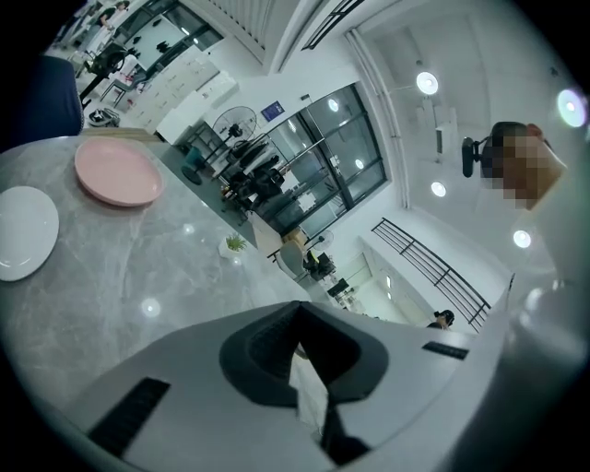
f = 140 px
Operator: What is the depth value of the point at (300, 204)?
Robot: ~4093 millimeters.
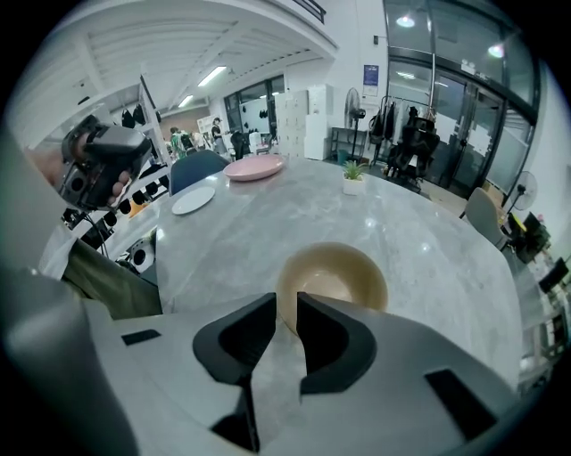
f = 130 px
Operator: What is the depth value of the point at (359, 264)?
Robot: ~130 millimeters.
